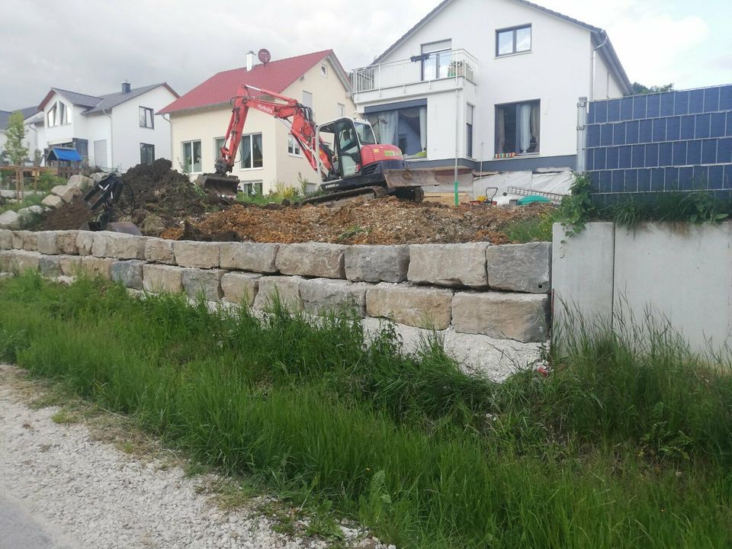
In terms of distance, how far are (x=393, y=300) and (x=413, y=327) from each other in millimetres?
323

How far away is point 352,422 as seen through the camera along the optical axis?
3.80 metres

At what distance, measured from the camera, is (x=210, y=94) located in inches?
1207

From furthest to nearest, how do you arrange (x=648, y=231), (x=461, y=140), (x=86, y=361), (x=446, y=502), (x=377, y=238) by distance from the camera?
(x=461, y=140), (x=377, y=238), (x=86, y=361), (x=648, y=231), (x=446, y=502)

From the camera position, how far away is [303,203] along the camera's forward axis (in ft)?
42.5

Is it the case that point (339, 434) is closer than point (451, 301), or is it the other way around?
point (339, 434)

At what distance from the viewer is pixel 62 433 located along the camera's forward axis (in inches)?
165

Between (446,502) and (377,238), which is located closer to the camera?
(446,502)

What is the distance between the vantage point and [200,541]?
114 inches

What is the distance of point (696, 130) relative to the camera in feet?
13.8

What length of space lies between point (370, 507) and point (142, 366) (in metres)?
2.76

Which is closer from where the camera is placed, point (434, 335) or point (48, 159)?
point (434, 335)

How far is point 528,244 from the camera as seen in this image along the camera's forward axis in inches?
176

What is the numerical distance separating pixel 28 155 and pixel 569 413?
167 feet

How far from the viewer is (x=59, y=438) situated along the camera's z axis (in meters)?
4.13

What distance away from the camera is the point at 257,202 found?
14.8 metres

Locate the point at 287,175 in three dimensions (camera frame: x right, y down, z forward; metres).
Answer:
(-3.78, -4.77, 27.33)

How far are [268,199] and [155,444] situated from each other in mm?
13957

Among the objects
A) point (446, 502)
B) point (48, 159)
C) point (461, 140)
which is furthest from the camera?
point (48, 159)

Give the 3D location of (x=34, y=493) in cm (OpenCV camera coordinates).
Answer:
(-200, 132, 341)

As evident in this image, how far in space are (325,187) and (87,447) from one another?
1076cm

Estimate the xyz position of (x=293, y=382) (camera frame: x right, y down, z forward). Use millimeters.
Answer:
(-606, 897, 4703)

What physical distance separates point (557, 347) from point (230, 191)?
1164cm
